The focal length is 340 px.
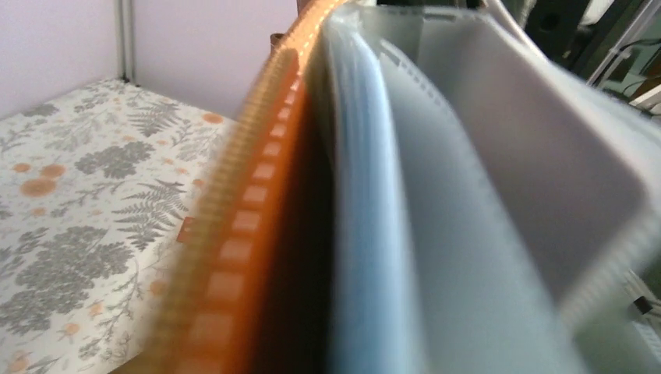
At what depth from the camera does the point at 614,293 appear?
0.704 metres

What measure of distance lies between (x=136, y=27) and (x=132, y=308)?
686mm

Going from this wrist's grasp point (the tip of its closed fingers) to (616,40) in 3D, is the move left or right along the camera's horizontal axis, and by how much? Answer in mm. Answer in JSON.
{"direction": "right", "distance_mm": 315}

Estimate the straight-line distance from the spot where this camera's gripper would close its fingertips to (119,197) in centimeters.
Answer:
53.6

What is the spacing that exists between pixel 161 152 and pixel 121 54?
360mm

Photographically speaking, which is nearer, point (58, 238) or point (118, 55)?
point (58, 238)

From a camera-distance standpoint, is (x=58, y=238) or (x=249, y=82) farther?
(x=249, y=82)

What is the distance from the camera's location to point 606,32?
0.363m

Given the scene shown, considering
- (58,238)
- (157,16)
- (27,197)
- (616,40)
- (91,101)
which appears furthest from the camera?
(157,16)

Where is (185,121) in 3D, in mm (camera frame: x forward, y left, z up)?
(736, 320, 142)

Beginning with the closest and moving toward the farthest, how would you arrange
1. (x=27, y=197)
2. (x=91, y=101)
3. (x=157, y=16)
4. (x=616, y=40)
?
(x=616, y=40) → (x=27, y=197) → (x=91, y=101) → (x=157, y=16)

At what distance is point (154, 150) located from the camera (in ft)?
2.055

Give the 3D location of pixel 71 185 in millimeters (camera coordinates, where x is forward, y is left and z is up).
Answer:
(506, 395, 2)

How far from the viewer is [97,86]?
73.7cm

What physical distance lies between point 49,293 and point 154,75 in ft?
2.054

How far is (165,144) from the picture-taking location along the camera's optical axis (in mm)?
651

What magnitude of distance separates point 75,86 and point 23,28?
0.516 ft

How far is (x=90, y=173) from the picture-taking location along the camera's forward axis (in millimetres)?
536

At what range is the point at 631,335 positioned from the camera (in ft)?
2.024

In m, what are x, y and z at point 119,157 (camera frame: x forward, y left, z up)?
(0.583, 0.370, 0.049)

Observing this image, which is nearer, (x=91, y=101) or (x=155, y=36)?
(x=91, y=101)

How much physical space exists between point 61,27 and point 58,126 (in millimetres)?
193

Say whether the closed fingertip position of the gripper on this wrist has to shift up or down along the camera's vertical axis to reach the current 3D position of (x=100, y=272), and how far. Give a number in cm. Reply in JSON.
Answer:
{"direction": "down", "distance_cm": 7.3}

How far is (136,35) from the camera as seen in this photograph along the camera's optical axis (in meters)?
0.794

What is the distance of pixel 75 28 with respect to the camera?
655mm

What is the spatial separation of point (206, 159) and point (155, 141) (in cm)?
10.5

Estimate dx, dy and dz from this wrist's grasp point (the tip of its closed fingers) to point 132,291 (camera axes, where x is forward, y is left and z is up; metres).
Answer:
(0.315, 0.247, -0.094)
